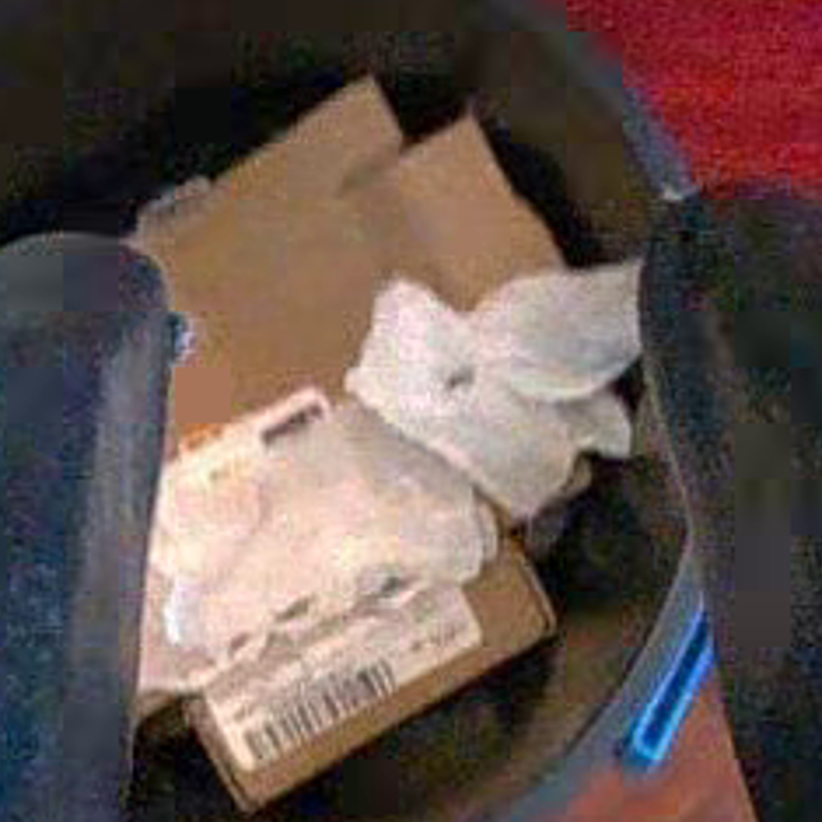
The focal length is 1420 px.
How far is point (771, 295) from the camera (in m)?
0.080
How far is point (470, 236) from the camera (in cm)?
45.4
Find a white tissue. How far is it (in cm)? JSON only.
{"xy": [494, 390], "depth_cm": 46.0}
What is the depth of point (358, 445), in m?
0.499
